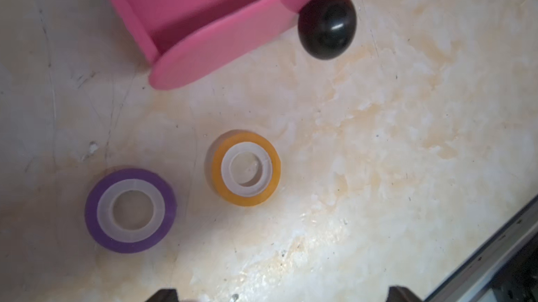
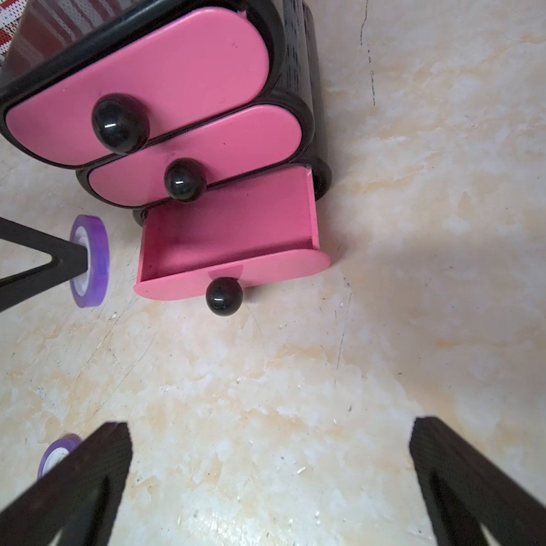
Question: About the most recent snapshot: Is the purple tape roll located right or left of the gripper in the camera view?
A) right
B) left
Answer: B)

